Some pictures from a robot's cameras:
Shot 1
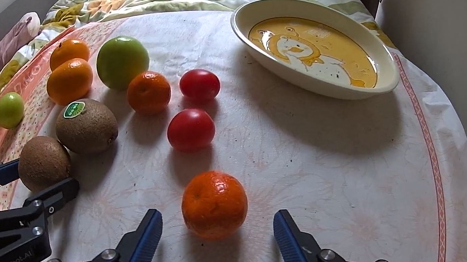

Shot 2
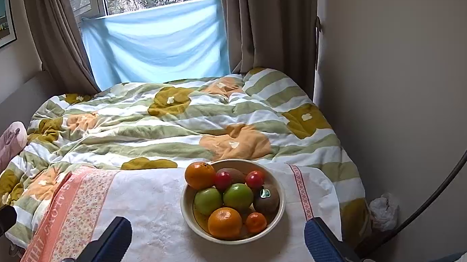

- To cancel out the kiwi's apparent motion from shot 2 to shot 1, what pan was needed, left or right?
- left
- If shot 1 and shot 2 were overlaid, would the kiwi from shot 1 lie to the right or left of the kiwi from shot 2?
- left
